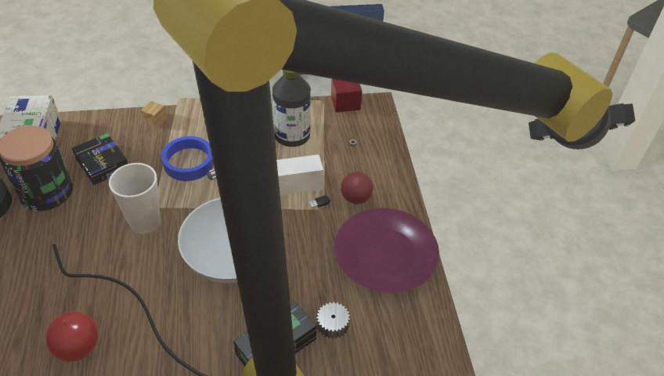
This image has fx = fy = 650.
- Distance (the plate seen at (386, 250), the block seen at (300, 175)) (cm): 19.9
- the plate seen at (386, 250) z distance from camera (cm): 107.1
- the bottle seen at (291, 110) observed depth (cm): 116.3
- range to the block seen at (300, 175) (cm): 112.2
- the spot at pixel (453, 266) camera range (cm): 221.6
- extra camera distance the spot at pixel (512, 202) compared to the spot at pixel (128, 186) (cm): 135.7
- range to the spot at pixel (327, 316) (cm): 96.3
